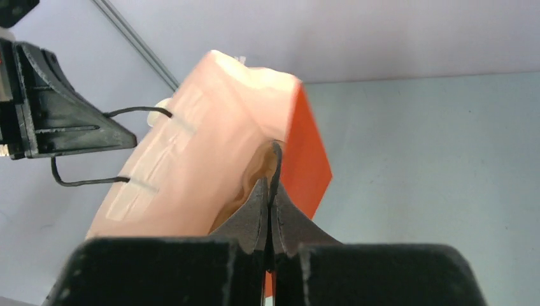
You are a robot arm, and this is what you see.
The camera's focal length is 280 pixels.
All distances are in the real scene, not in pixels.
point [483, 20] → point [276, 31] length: 44.9 centimeters
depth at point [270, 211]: 10.0 centimeters
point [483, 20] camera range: 54.0 centimeters
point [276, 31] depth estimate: 71.6 centimeters
